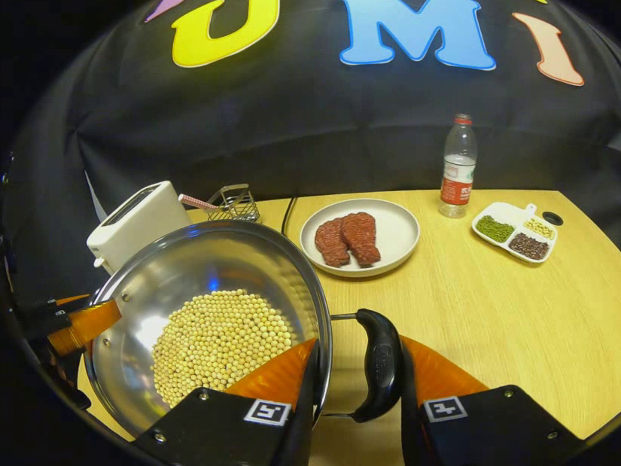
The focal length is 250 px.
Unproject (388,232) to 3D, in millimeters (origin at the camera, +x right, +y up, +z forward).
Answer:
(139, 2, 419)

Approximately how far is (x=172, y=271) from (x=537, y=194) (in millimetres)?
785

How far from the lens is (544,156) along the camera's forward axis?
1.193 ft

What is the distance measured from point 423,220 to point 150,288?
1.557 ft

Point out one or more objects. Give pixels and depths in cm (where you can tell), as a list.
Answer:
- water bottle (457, 165)
- wooden table (509, 318): 21.4 cm
- pot (199, 265): 25.2 cm

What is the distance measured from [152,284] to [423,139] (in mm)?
576

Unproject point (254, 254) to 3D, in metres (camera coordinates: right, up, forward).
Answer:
(-0.054, -0.023, 0.227)

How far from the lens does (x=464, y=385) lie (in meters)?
0.064

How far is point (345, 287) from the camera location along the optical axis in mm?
345

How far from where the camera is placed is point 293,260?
0.598 ft

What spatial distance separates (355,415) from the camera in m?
0.082

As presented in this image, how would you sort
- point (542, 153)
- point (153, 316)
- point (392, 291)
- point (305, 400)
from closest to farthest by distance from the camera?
point (305, 400) → point (153, 316) → point (392, 291) → point (542, 153)

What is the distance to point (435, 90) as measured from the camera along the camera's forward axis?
14.90 inches

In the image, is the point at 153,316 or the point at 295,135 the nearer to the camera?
the point at 153,316

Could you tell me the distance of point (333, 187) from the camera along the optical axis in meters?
0.583

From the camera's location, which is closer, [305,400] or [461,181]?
[305,400]

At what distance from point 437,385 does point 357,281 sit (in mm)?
280

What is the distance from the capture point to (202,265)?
252mm
